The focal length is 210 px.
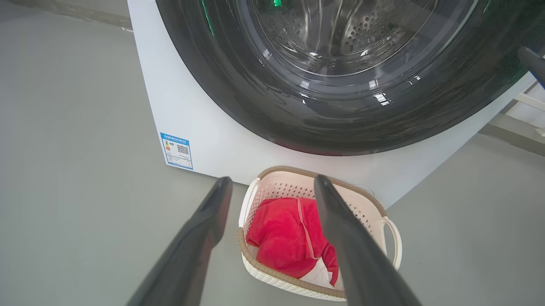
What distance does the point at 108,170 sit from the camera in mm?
538

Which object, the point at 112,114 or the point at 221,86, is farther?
the point at 112,114

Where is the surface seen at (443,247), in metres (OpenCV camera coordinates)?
(0.475, 0.276, 0.564)

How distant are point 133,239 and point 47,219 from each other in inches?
7.81

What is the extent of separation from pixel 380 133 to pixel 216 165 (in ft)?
1.23

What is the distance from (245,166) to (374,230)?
317mm

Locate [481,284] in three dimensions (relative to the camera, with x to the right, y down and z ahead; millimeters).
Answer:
(539, 352, 505)

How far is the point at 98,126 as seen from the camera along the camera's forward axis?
2.058 feet

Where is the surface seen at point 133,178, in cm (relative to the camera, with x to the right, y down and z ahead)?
(-36.2, 7.8, 53.5)

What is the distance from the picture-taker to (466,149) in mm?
958

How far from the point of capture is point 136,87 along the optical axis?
783 millimetres

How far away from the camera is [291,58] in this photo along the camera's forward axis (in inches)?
13.25

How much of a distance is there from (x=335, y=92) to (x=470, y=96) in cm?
17.9

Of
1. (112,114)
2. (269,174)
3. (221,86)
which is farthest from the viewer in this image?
(112,114)

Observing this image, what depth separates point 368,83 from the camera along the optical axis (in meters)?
0.33

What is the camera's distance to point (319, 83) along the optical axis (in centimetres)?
34.3

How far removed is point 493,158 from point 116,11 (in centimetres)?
193.5

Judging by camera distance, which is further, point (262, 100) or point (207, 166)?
point (207, 166)

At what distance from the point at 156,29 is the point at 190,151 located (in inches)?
10.64

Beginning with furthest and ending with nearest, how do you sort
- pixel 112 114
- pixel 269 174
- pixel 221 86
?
pixel 112 114 → pixel 269 174 → pixel 221 86

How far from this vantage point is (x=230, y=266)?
1.440ft

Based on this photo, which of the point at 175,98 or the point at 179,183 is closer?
the point at 175,98

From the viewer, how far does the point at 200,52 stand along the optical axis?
0.978 ft
